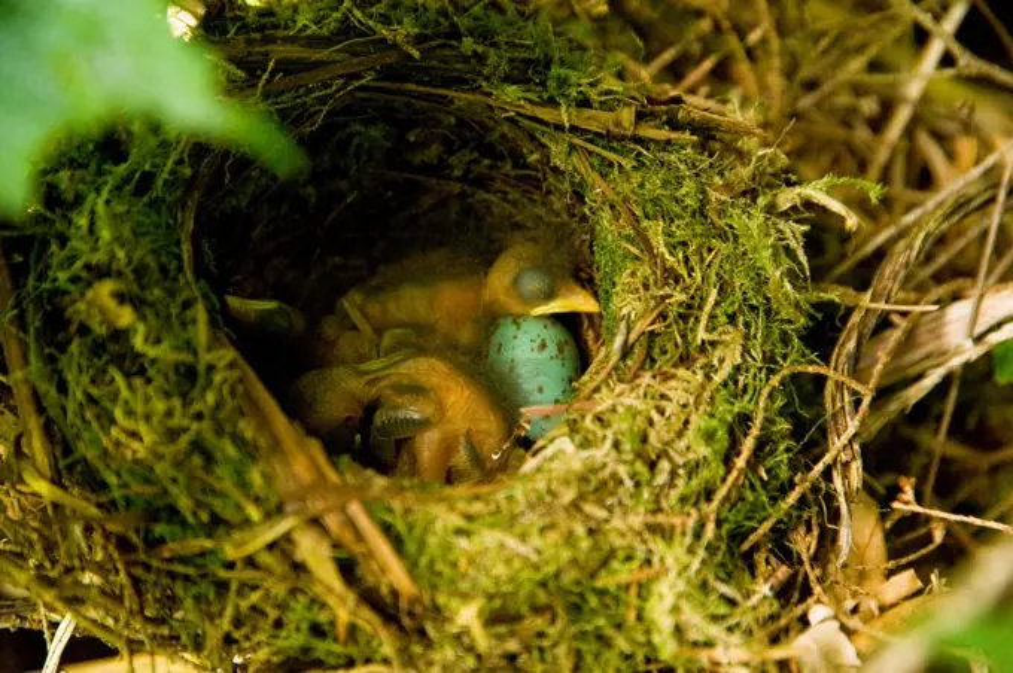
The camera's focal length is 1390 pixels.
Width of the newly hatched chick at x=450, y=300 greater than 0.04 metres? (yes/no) no
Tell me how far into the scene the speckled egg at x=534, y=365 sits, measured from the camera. About 0.322 metres from the camera.
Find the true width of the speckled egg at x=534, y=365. Roughly 0.020 metres.
